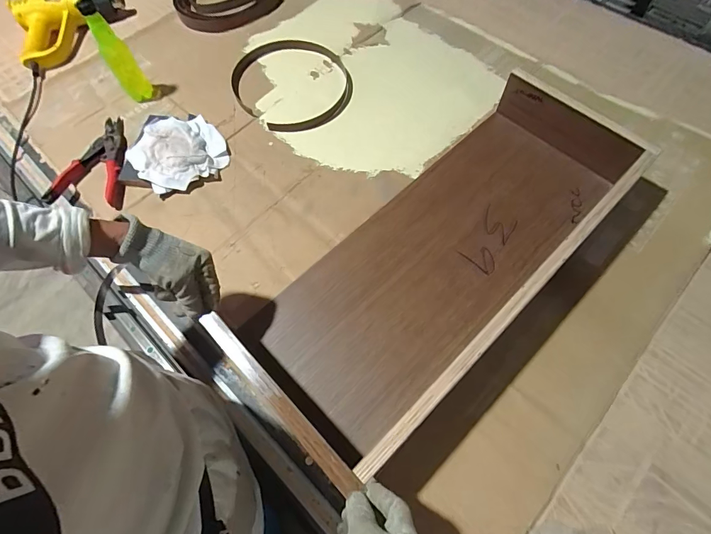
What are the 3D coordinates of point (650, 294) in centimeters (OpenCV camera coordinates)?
(49.0, 4.5, 63.0)

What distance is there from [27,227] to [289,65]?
68.1 cm

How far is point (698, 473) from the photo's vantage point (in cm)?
51.5

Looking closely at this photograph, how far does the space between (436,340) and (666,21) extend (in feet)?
5.052

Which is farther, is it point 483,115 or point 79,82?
point 79,82

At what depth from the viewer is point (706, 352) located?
0.584 m

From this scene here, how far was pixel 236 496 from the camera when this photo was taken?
40.0cm

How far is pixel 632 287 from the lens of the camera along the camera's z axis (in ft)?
2.087

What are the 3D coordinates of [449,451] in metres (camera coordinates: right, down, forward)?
(0.132, 0.258, 0.533)

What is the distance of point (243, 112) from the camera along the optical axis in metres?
0.830

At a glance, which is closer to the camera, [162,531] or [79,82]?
[162,531]

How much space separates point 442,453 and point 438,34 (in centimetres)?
89.7

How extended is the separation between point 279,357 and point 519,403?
14.29 inches

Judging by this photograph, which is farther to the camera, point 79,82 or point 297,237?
point 79,82

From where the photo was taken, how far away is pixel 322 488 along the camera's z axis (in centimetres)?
54.0

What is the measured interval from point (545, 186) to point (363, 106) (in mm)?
411

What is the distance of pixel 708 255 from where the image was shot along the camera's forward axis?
2.128 feet

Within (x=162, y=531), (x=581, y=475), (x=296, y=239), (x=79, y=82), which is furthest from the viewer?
(x=79, y=82)

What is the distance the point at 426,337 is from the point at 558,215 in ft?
1.073

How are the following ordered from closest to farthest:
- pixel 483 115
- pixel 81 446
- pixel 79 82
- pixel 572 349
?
pixel 81 446 → pixel 572 349 → pixel 483 115 → pixel 79 82

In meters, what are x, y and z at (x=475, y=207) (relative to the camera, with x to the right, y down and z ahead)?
(0.214, -0.106, 0.679)

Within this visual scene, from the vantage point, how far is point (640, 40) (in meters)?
0.853

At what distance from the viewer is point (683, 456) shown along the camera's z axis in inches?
20.64
